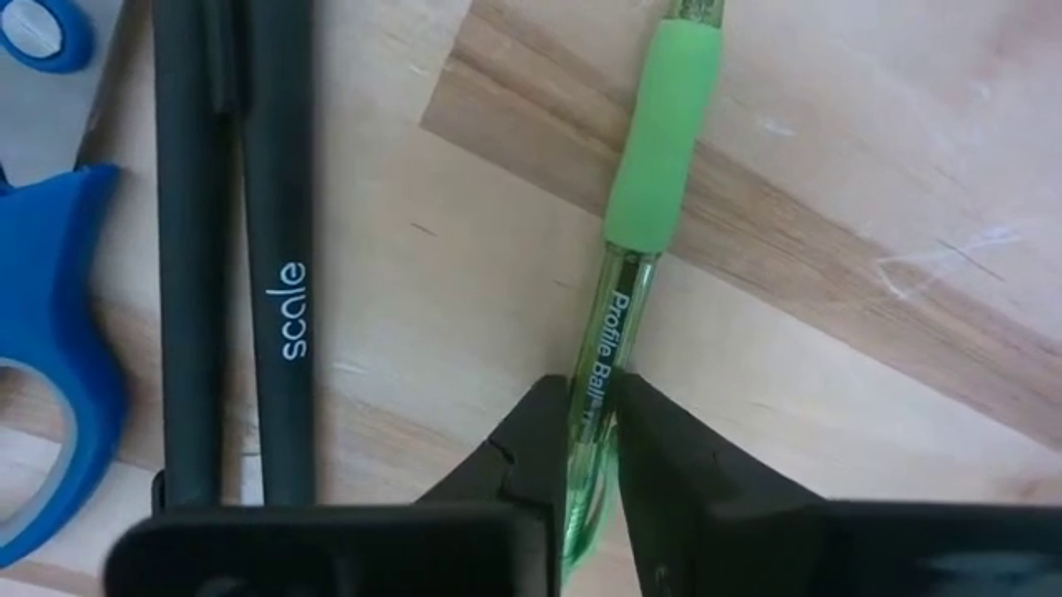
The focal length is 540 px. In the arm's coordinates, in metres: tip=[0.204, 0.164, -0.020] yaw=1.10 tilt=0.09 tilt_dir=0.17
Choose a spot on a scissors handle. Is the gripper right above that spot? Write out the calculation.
Scissors handle: at (55, 377)
Going straight down, the gripper lands at: (583, 394)
Offset right in the picture ≈ -0.092 m
Offset up in the picture ≈ 0.013 m
Picture right, in the arm's axes = (cos(yaw), sin(yaw)) = (cos(1.10), sin(1.10)) = (0.454, 0.891)
Picture up, in the arm's axes = (-sin(yaw), cos(yaw)) = (-0.891, 0.454)
Move = offset right × picture right + offset up × picture up = -0.092 × (0.454, 0.891) + 0.013 × (-0.891, 0.454) = (-0.053, -0.076) m
Target = tip + move = (0.204, 0.164) + (-0.053, -0.076) = (0.151, 0.088) m
Length of the move = √((-0.053)² + (-0.076)²) = 0.093 m
Lined up (within 0.02 m)? 0.093 ≥ 0.02, so no
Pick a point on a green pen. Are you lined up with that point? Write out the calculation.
Green pen: at (661, 150)
Going straight down, the gripper lands at: (583, 394)
Offset right in the picture ≈ 0.009 m
Offset up in the picture ≈ 0.049 m
Picture right, in the arm's axes = (cos(yaw), sin(yaw)) = (cos(1.10), sin(1.10)) = (0.454, 0.891)
Picture up, in the arm's axes = (-sin(yaw), cos(yaw)) = (-0.891, 0.454)
Move = offset right × picture right + offset up × picture up = 0.009 × (0.454, 0.891) + 0.049 × (-0.891, 0.454) = (-0.040, 0.030) m
Target = tip + move = (0.204, 0.164) + (-0.040, 0.030) = (0.164, 0.194) m
Length of the move = √((-0.040)² + 0.030²) = 0.050 m
Lined up (within 0.02 m)? 0.050 ≥ 0.02, so no
